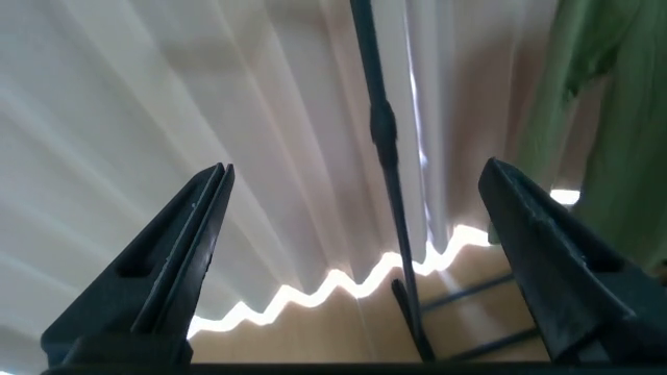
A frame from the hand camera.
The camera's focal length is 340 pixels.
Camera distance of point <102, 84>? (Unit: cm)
57.8
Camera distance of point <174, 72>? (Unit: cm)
54.1
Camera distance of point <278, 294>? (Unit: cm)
120.4
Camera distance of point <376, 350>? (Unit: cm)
104.2
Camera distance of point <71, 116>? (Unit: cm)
59.1
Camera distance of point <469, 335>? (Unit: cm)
99.4
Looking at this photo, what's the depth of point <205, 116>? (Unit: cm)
60.7
